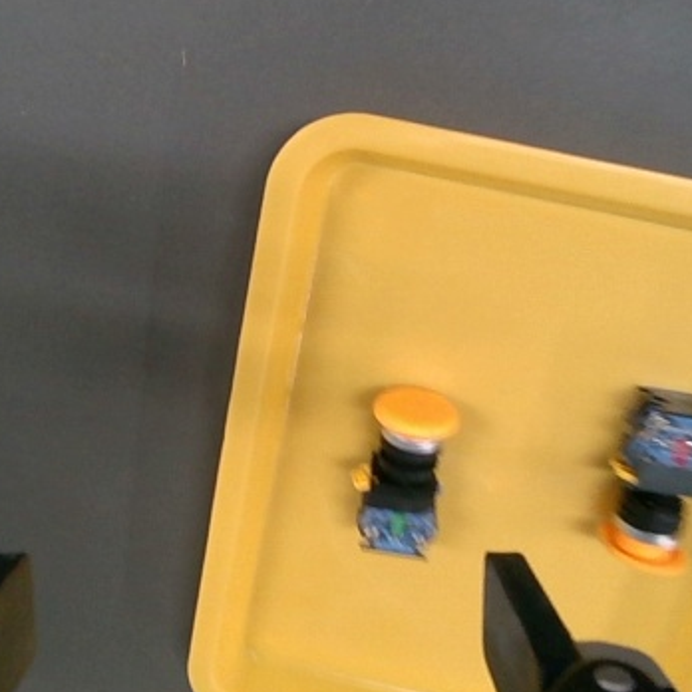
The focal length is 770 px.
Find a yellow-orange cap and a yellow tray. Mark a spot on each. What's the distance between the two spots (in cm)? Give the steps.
Yellow-orange cap: pixel (410, 410), depth ≈ 35.4 cm
Yellow tray: pixel (519, 281), depth ≈ 34.9 cm
Difference across the image ≈ 7.7 cm
Depth difference = 35.4 - 34.9 = 0.5 cm
Total distance = sqrt(difference across the image^2 + depth difference^2) = sqrt(7.7^2 + 0.5^2) = 7.7 cm
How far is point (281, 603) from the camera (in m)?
0.422
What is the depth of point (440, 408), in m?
0.356
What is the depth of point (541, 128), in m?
0.328
